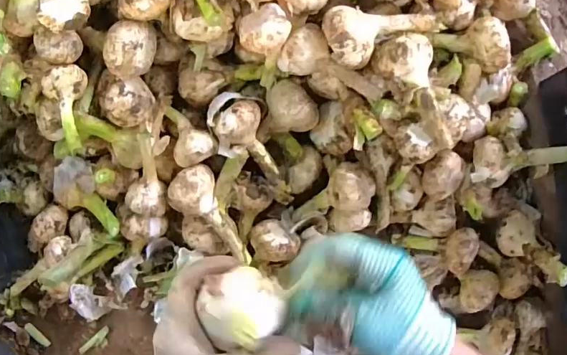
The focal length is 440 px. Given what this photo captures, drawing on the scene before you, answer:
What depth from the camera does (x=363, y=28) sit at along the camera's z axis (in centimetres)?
38.1

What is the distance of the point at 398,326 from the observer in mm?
253

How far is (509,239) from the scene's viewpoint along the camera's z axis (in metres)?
0.478

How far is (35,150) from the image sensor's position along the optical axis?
47.7 centimetres

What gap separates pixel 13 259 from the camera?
1.620ft

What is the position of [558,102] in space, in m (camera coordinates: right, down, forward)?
(0.302, -0.084, 0.413)

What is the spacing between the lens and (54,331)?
1.679 ft

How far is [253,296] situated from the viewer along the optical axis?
0.274 metres

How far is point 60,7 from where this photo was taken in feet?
1.050

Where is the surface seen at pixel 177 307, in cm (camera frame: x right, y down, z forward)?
(-7.0, 8.6, 27.8)

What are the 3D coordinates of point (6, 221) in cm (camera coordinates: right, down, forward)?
(-36.4, 5.6, 49.6)

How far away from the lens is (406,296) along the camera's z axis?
0.262 metres
